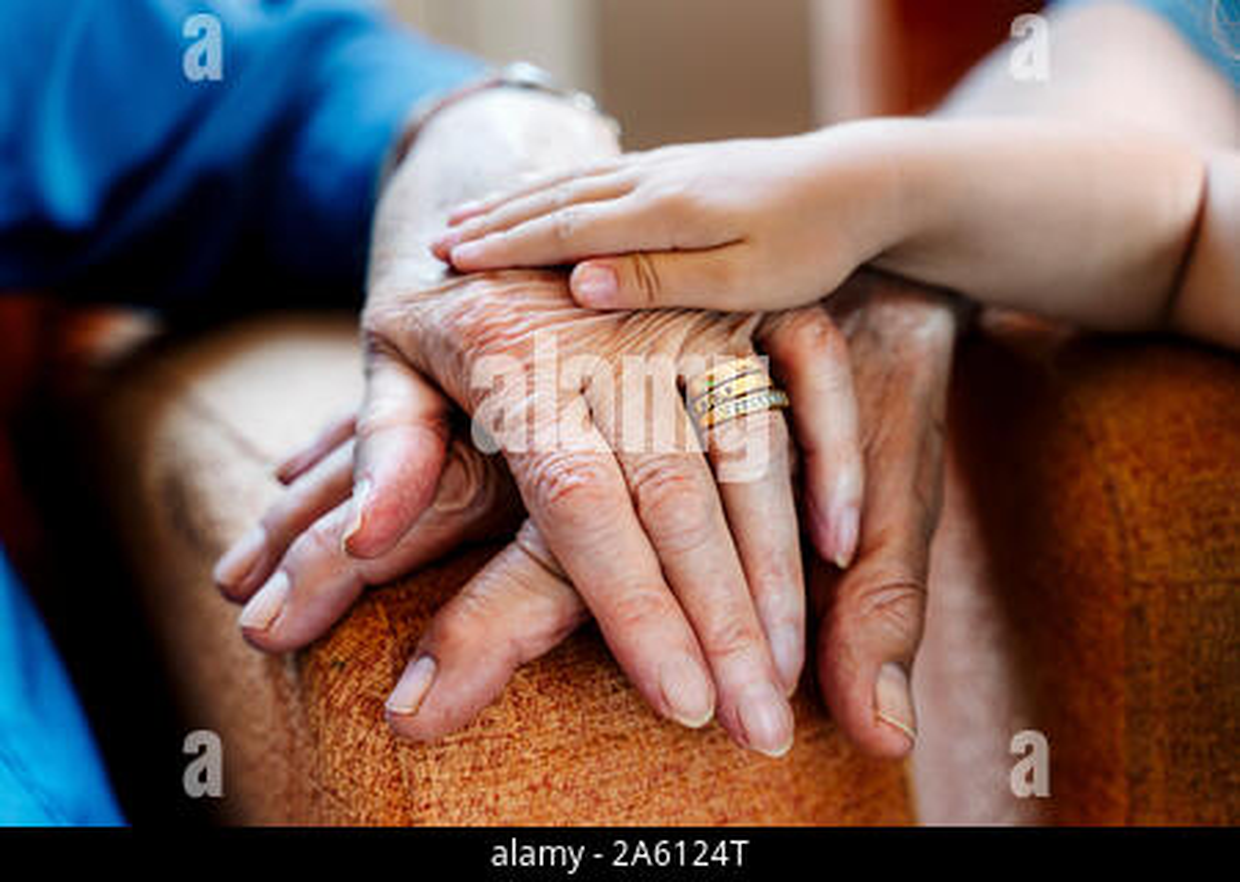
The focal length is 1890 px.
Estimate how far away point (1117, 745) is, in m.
0.472
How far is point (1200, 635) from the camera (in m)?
0.458
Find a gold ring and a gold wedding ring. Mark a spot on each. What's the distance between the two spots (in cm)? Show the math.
Gold ring: at (726, 376), depth: about 44.4 cm
Gold wedding ring: at (734, 392), depth: about 44.2 cm
Offset in the image plane: about 0.4 cm
Depth offset = 44.4 - 44.2 = 0.2 cm
Distance = sqrt(offset in the image plane^2 + depth offset^2) = sqrt(0.4^2 + 0.2^2) = 0.4 cm
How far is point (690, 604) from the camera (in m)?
0.416
